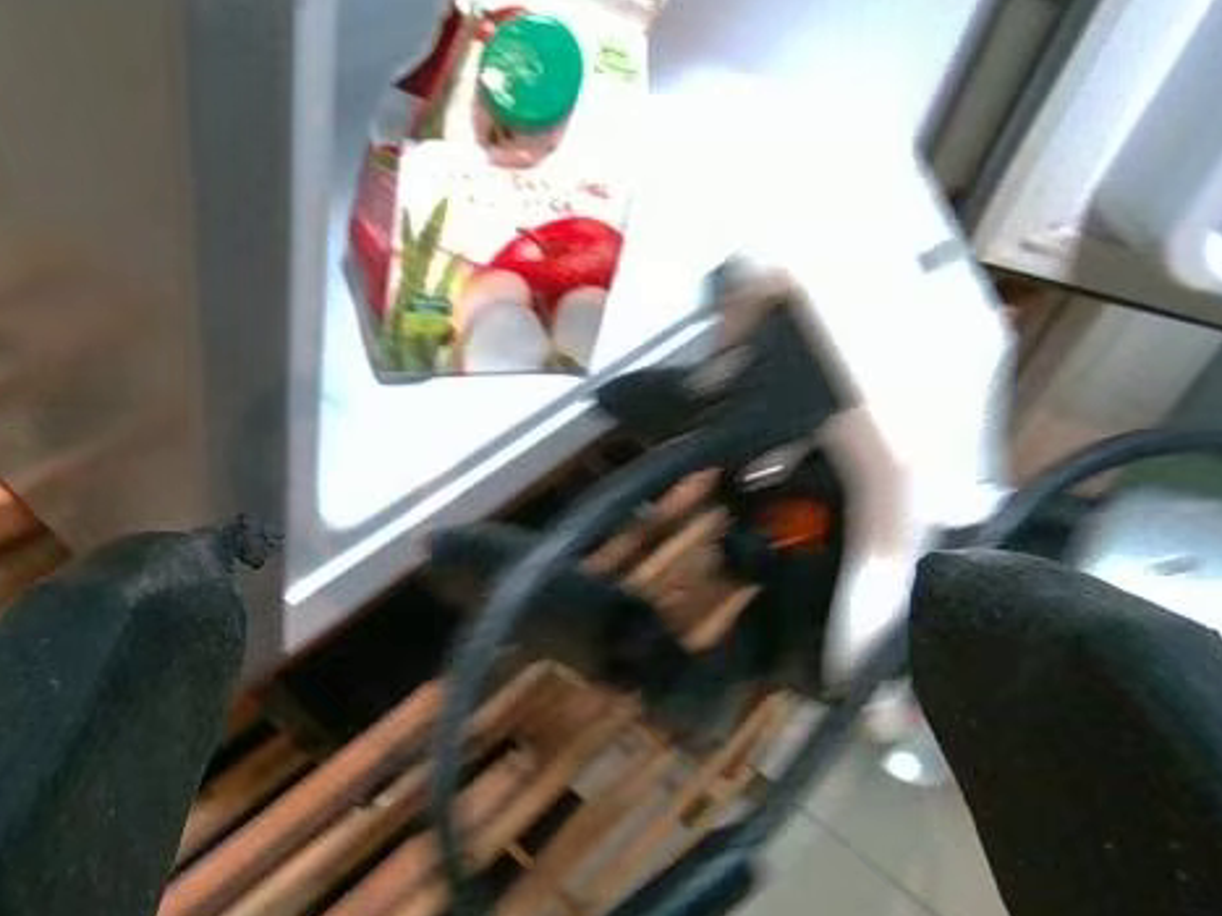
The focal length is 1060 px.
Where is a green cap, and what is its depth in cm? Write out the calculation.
Position in the image: (529, 64)
Endpoints: (531, 14), (531, 129)
Size in the image = 129 - 14 = 115 px
True size ~ 2.9 cm
Depth = focal length * true size / size in the image = 1060 * 2.9 / 115 = 26.7 cm
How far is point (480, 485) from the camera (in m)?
0.302
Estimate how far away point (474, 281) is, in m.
0.301
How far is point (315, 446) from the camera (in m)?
0.236
